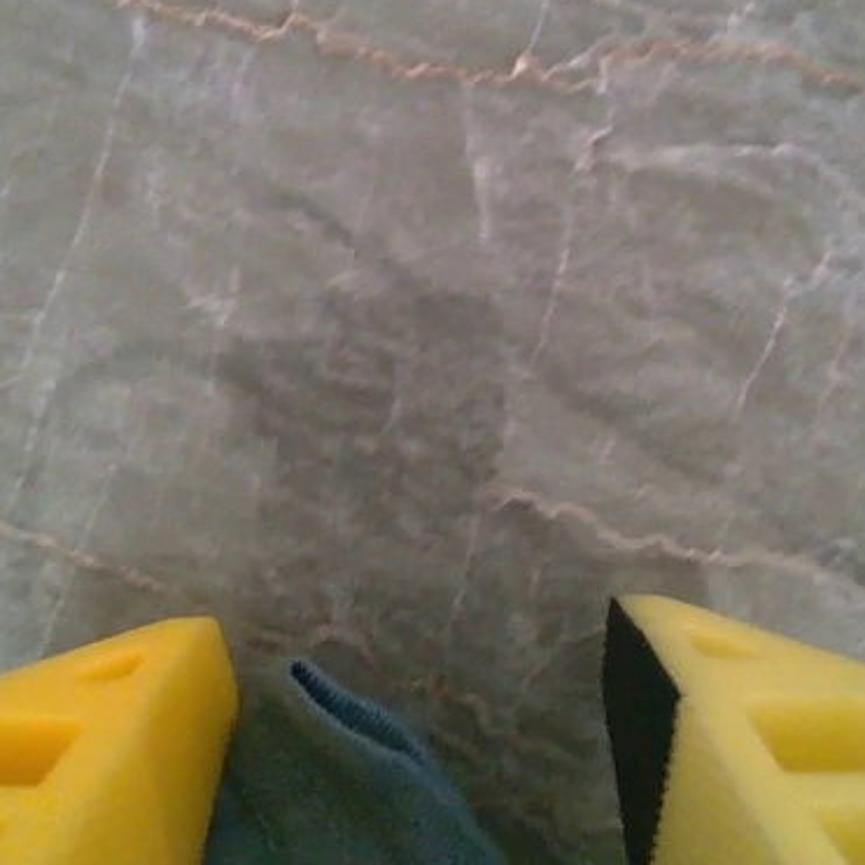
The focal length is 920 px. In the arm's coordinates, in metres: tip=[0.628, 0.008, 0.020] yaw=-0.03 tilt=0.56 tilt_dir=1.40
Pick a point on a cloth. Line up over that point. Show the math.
Cloth: pixel (329, 782)
Going straight down, the gripper lands at: (410, 647)
Error right in the picture ≈ -0.009 m
Error up in the picture ≈ -0.012 m
Picture right, in the arm's axes = (cos(yaw), sin(yaw)) = (cos(-0.03), sin(-0.03)) = (1.000, -0.030)
Picture up, in the arm's axes = (-sin(yaw), cos(yaw)) = (0.030, 1.000)
Move = error right · picture right + error up · picture up = -0.009 · (1.000, -0.030) + (-0.012) · (0.030, 1.000) = (-0.009, -0.012) m
Goal = tip + move = (0.628, 0.008) + (-0.009, -0.012) = (0.619, -0.004) m
Distance to move = √((-0.009)² + (-0.012)²) = 0.015 m
Lined up before moving (within 0.02 m)? 0.015 < 0.02, so yes
